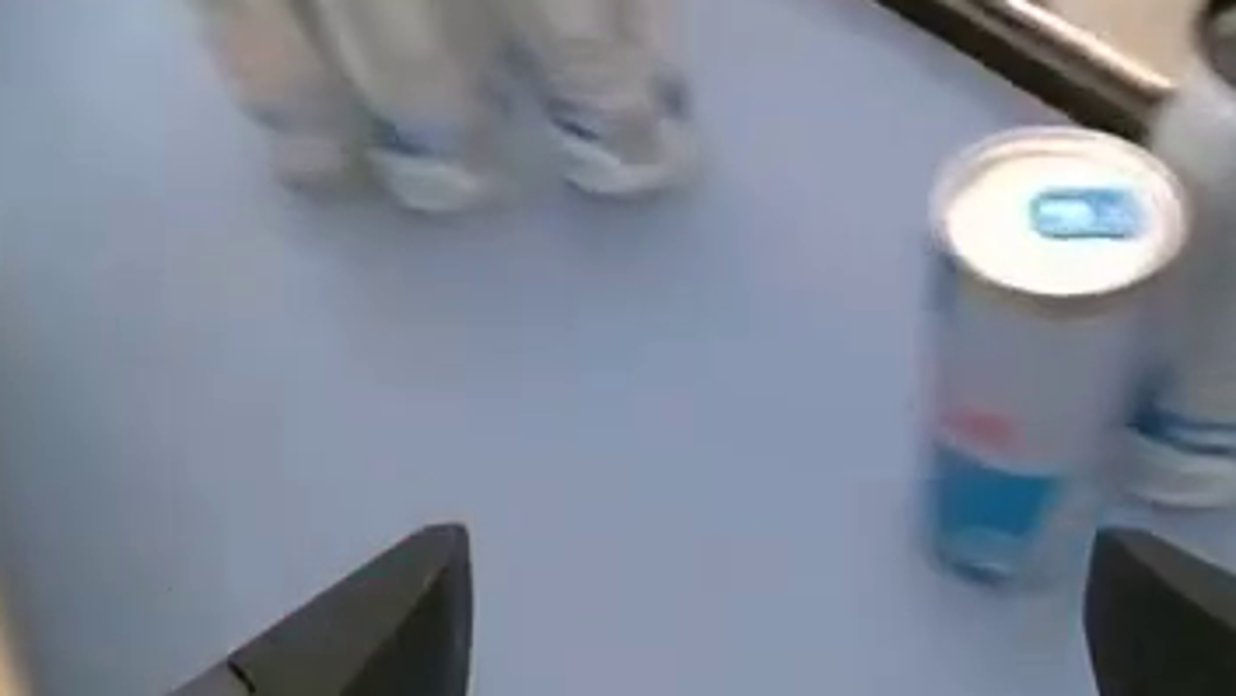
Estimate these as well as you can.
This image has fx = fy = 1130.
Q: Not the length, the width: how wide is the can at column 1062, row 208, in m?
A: Just about 0.049 m.
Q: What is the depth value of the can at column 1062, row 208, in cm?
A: Estimated at 24.9 cm.
